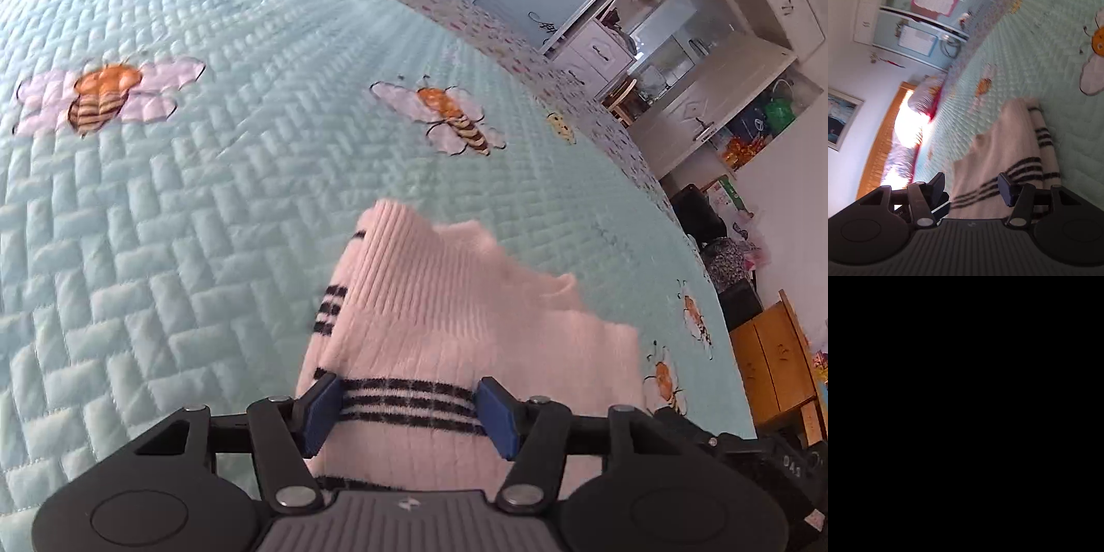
Looking through the camera, the point at x=978, y=3 is about 1.6 m away.
The wooden headboard at x=883, y=138 appears at a camera distance of 1.5 m.
From the viewpoint of this photo, the point at x=960, y=77 is 0.9 m away.
The point at x=910, y=65 is at a depth of 2.3 m.
The camera depth at the point at x=915, y=19 is 1.8 m.
From the viewpoint of this photo, the point at x=846, y=183 is 1.2 m away.
The distance separating the point at x=1045, y=165 and the wooden headboard at x=883, y=138 is roughly 1.7 m.
